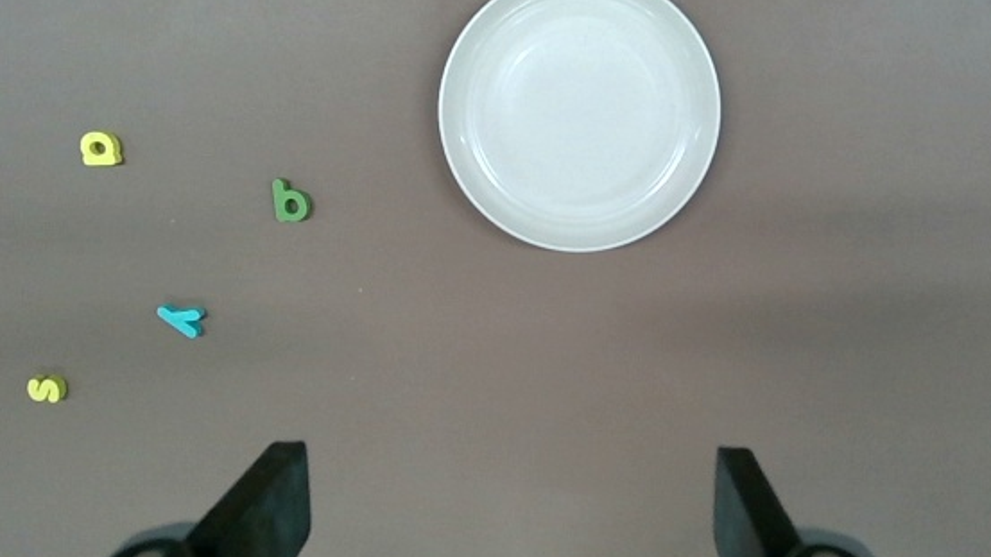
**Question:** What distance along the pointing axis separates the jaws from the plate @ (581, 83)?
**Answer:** Roughly 35.3 centimeters.

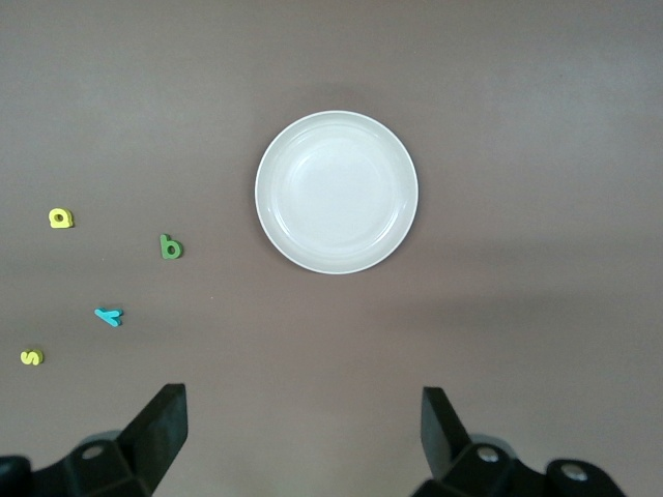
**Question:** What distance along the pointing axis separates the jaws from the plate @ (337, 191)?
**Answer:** Roughly 35.5 centimeters.

